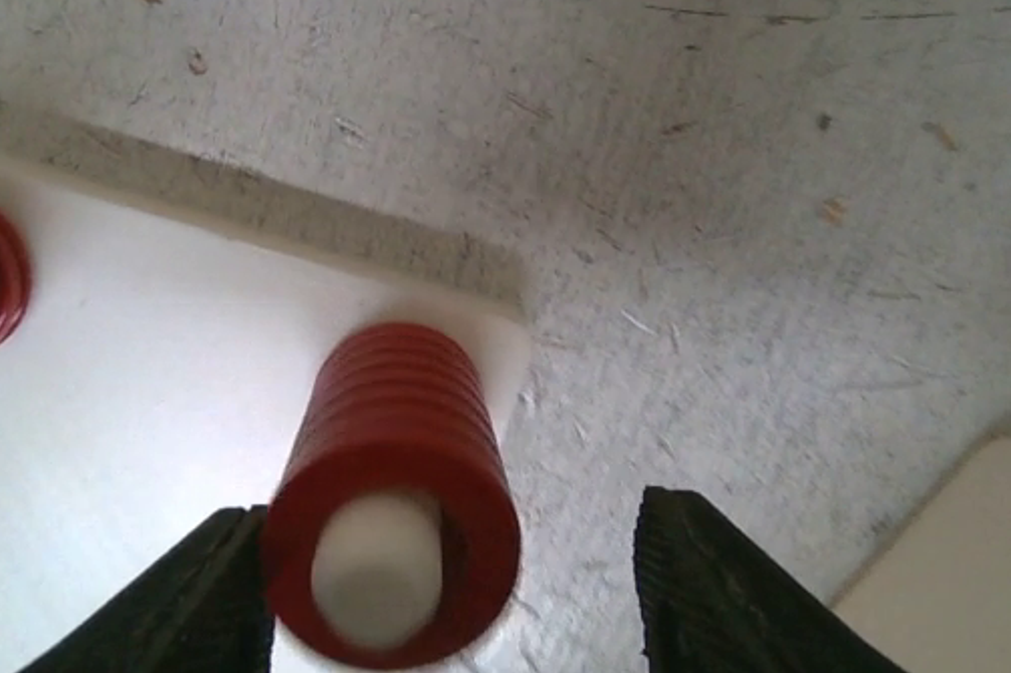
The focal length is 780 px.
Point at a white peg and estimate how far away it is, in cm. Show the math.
Location: (374, 579)
Opposite edges: (376, 495), (376, 647)
Apparent size = 647 - 495 = 152 px
Physical size ≈ 1.6 cm
Distance from the camera = focal length · physical size / apparent size = 780 · 1.6 / 152 = 8.2 cm
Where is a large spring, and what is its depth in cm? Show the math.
Location: (398, 432)
Opposite edges: (274, 496), (511, 496)
Apparent size = 511 - 274 = 237 px
Physical size ≈ 2.6 cm
Distance from the camera = focal length · physical size / apparent size = 780 · 2.6 / 237 = 8.6 cm
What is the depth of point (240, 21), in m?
0.14
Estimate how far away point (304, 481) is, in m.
0.08
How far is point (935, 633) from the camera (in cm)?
13.5
